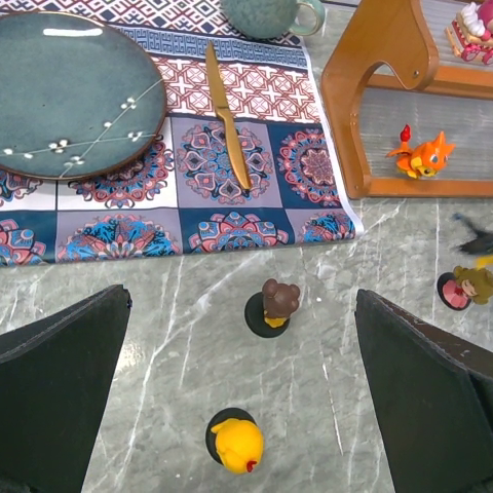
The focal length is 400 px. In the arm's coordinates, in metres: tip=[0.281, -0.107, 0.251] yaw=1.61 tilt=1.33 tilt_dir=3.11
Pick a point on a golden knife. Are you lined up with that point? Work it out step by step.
Golden knife: pixel (221, 107)
Going straight down, the gripper lands at: (176, 376)
Offset right in the image ≈ 0.022 m
Offset up in the image ≈ 0.306 m
Image right, in the arm's axes = (cos(yaw), sin(yaw)) = (cos(1.61), sin(1.61)) = (-0.039, 0.999)
Image up, in the arm's axes = (-sin(yaw), cos(yaw)) = (-0.999, -0.039)
Move = offset right × image right + offset up × image up = 0.022 × (-0.039, 0.999) + 0.306 × (-0.999, -0.039) = (-0.307, 0.010) m
Goal = tip + move = (0.281, -0.107) + (-0.307, 0.010) = (-0.026, -0.097) m
Distance to move = √((-0.307)² + 0.010²) = 0.307 m
Lined up (within 0.02 m)? 0.307 ≥ 0.02, so no
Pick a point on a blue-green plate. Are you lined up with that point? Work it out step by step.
Blue-green plate: pixel (51, 97)
Going straight down, the gripper lands at: (176, 376)
Offset right in the image ≈ -0.157 m
Offset up in the image ≈ 0.269 m
Image right, in the arm's axes = (cos(yaw), sin(yaw)) = (cos(1.61), sin(1.61)) = (-0.039, 0.999)
Image up, in the arm's axes = (-sin(yaw), cos(yaw)) = (-0.999, -0.039)
Move = offset right × image right + offset up × image up = -0.157 × (-0.039, 0.999) + 0.269 × (-0.999, -0.039) = (-0.263, -0.167) m
Goal = tip + move = (0.281, -0.107) + (-0.263, -0.167) = (0.018, -0.274) m
Distance to move = √((-0.263)² + (-0.167)²) = 0.312 m
Lined up (within 0.02 m)? 0.312 ≥ 0.02, so no
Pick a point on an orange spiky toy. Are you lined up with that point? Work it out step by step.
Orange spiky toy: pixel (426, 159)
Going straight down, the gripper lands at: (176, 376)
Offset right in the image ≈ 0.243 m
Offset up in the image ≈ 0.231 m
Image right, in the arm's axes = (cos(yaw), sin(yaw)) = (cos(1.61), sin(1.61)) = (-0.039, 0.999)
Image up, in the arm's axes = (-sin(yaw), cos(yaw)) = (-0.999, -0.039)
Move = offset right × image right + offset up × image up = 0.243 × (-0.039, 0.999) + 0.231 × (-0.999, -0.039) = (-0.240, 0.234) m
Goal = tip + move = (0.281, -0.107) + (-0.240, 0.234) = (0.041, 0.127) m
Distance to move = √((-0.240)² + 0.234²) = 0.335 m
Lined up (within 0.02 m)? 0.335 ≥ 0.02, so no
